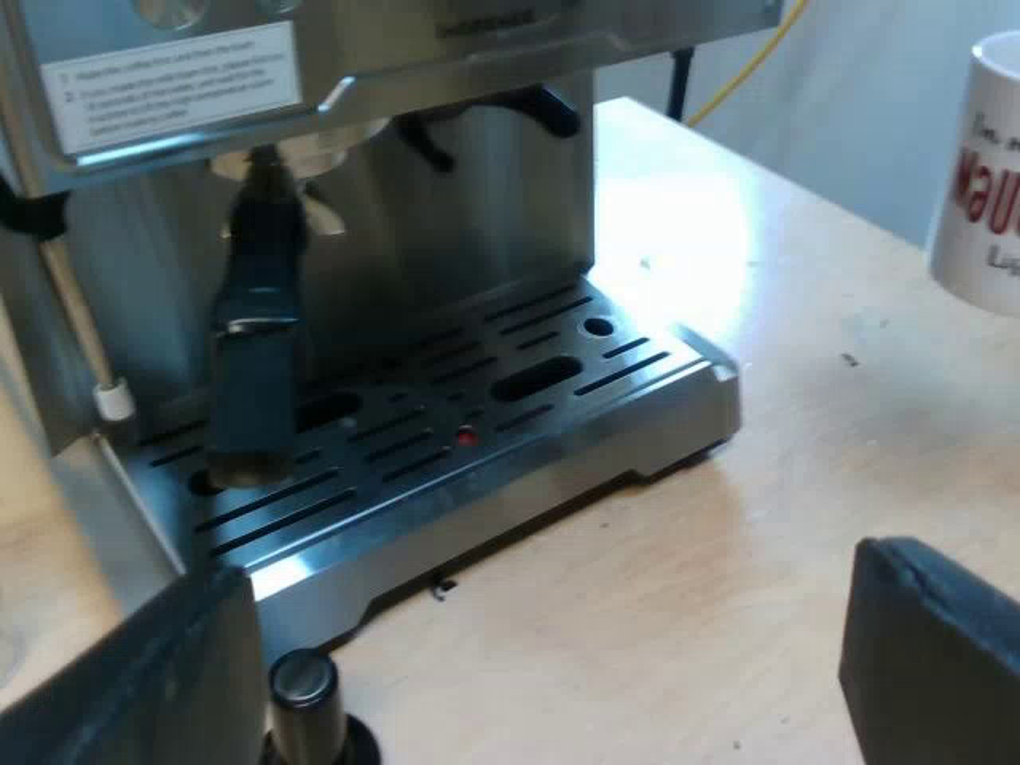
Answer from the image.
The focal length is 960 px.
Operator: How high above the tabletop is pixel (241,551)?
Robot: 0.057 m.
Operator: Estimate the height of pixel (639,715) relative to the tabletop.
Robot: 0.000 m.
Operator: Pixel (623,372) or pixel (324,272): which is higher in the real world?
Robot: Pixel (324,272).
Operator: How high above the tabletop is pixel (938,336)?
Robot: 0.000 m.
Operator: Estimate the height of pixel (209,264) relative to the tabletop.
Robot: 0.128 m.
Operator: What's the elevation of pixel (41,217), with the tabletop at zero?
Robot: 0.171 m.
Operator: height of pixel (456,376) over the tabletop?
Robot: 0.056 m.
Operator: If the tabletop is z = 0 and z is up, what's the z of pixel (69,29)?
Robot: 0.263 m.
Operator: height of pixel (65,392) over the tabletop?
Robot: 0.079 m.
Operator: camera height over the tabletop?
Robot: 0.353 m.
